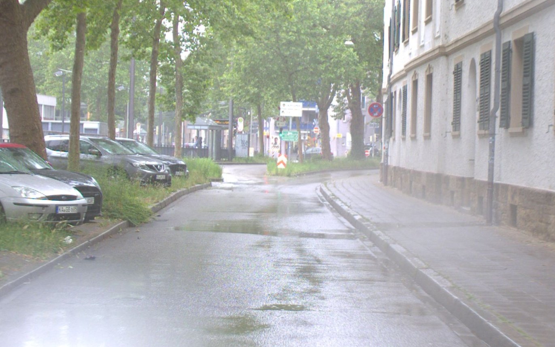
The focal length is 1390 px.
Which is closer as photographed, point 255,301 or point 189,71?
point 255,301

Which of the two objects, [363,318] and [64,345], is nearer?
[64,345]

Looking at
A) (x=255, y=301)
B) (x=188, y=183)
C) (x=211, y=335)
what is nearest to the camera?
(x=211, y=335)

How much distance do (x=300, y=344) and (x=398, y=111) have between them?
42.8m

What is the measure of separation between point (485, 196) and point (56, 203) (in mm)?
10476

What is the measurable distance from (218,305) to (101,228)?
10.1m

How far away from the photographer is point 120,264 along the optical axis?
16742 mm

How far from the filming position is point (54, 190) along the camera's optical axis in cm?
2087

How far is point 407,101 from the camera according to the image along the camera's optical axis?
47.7 meters

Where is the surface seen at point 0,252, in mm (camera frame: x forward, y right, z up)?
(15335, -3058, -868)

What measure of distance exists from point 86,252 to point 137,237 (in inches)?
166

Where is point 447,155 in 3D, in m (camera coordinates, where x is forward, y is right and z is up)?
(33.92, 4.17, 0.44)

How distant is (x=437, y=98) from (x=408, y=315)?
80.1 feet

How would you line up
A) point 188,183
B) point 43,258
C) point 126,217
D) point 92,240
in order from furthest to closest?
point 188,183 > point 126,217 > point 92,240 > point 43,258

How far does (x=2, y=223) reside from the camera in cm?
1796

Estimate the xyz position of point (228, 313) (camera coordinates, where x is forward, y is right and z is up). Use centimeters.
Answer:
(1194, -42, -119)

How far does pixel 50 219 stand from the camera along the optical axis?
724 inches

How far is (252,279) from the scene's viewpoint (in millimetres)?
15052

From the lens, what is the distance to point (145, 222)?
26.5 metres

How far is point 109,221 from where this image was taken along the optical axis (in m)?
24.7

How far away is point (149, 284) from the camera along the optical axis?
14126 mm

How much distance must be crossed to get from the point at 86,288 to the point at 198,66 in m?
50.8

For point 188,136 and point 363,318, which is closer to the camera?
point 363,318
